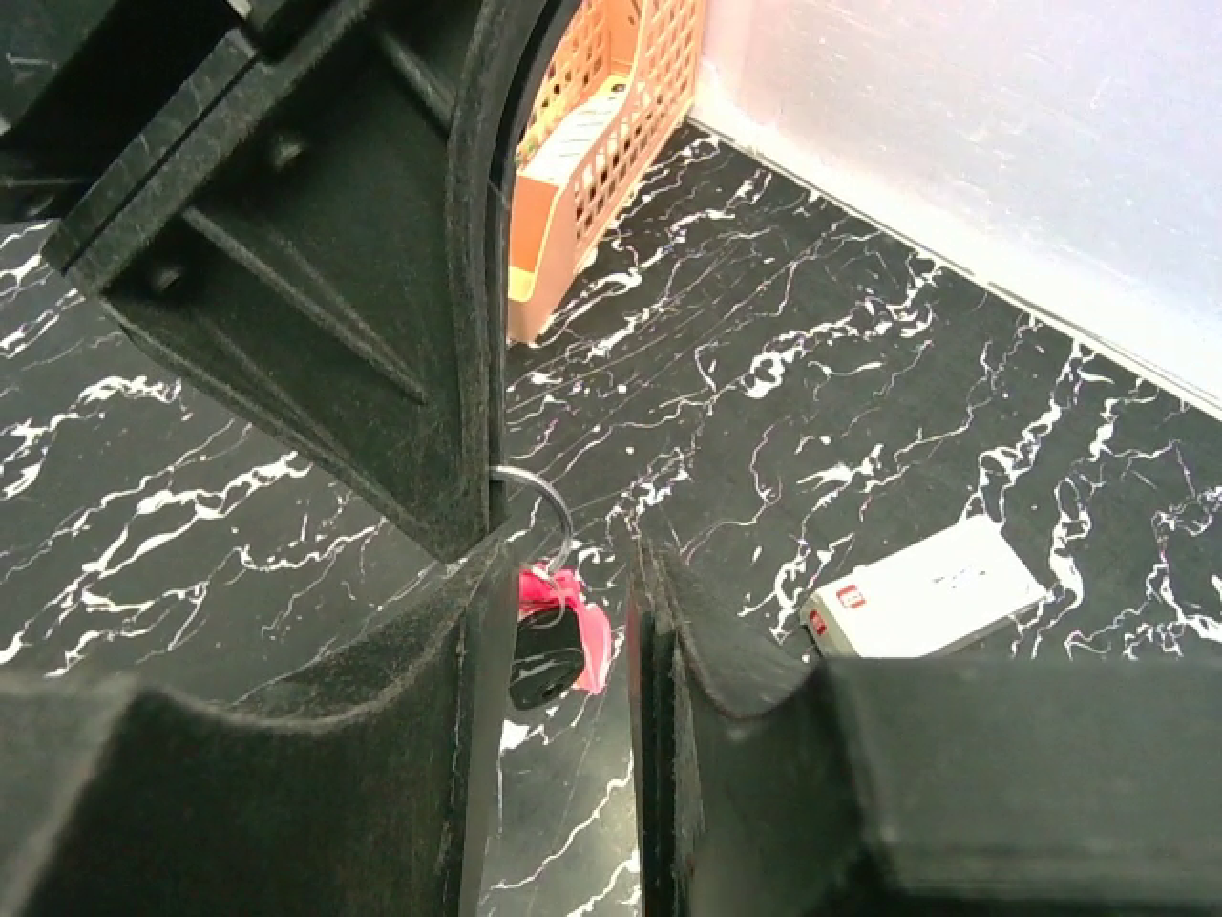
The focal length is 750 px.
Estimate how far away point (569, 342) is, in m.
0.522
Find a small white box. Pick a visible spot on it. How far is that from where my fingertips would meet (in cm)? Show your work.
Where the fingertips would meet: pixel (571, 550), depth ≈ 14.9 cm
Small white box: pixel (944, 591), depth ≈ 39.0 cm
Forward = object depth - fingertip depth = 39.0 - 14.9 = 24.1 cm
Right of the fingertips ≈ 18.1 cm
Down from the fingertips ≈ 4.9 cm
Distance = √(forward² + right² + down²) = √(24.1² + 18.1² + 4.9²) = 30.5 cm
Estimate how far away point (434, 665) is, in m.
0.082
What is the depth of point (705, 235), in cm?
57.9
